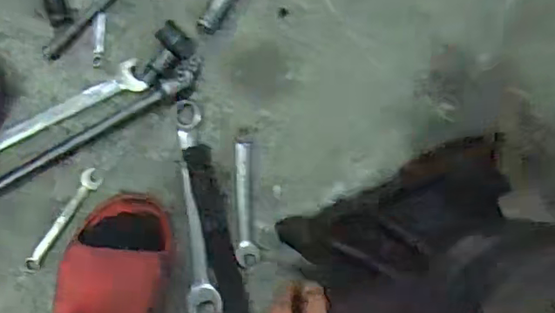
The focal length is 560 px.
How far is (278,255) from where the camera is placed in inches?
22.91

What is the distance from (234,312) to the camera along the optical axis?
0.571 meters

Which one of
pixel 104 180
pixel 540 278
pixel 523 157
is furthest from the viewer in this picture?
pixel 523 157

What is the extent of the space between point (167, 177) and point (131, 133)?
58 millimetres

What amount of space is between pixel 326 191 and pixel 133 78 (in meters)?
0.229

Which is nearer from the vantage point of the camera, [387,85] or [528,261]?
[528,261]

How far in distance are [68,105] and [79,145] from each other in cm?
4.2

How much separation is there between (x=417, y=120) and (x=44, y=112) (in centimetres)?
38.7

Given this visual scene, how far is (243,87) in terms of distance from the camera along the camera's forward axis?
59.8cm

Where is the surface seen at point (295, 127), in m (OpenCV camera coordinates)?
(0.015, -0.028, 0.602)

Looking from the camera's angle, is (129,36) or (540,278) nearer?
(540,278)

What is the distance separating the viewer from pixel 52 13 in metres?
0.560

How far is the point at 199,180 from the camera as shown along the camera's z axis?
578mm

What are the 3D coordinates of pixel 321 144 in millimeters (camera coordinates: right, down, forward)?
(42, -10, 602)

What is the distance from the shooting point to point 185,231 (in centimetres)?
57.0

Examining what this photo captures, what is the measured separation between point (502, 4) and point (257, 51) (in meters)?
0.253

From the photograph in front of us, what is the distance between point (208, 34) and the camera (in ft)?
1.949

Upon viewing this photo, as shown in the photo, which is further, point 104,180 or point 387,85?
point 387,85

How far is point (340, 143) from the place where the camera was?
0.604 meters

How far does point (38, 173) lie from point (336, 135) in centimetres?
31.3

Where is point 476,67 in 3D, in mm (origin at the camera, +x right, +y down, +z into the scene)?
(197, -87, 644)

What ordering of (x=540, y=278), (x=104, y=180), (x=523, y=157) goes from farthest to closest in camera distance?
(x=523, y=157)
(x=104, y=180)
(x=540, y=278)

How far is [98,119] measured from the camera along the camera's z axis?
0.567 m
